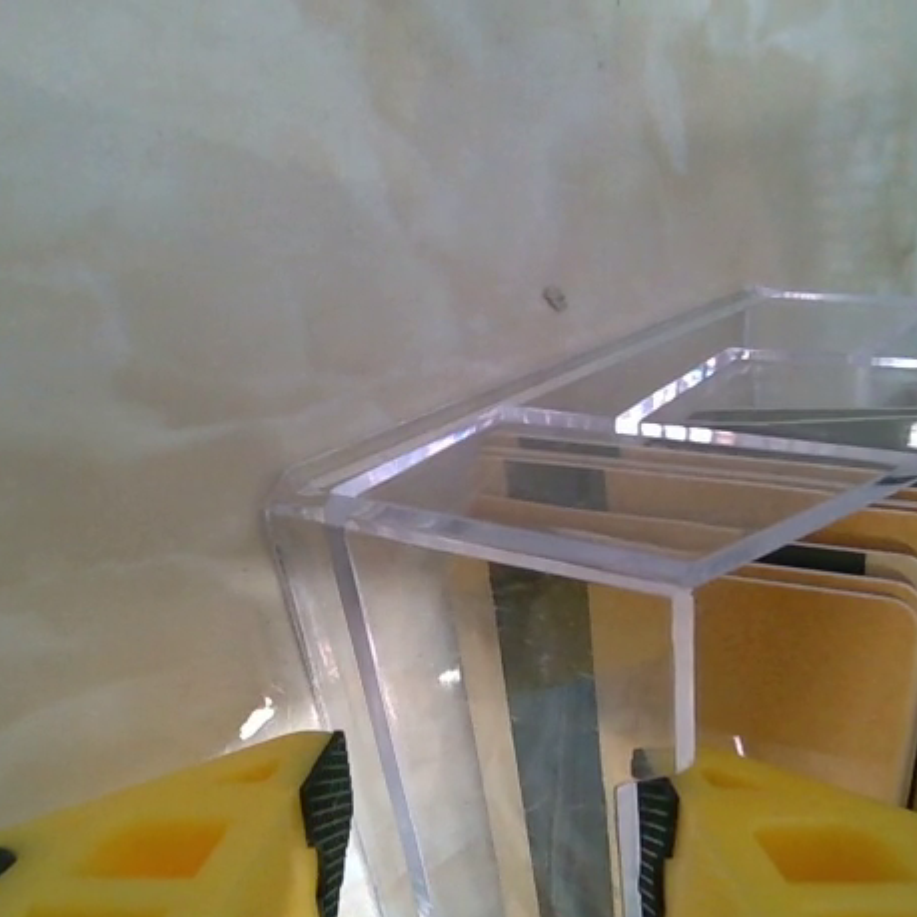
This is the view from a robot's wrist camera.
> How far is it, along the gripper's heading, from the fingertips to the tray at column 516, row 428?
2.7 centimetres in the pointing direction.
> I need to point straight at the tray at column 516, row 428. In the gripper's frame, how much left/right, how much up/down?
Shift 0.3 centimetres right and 3.3 centimetres up.
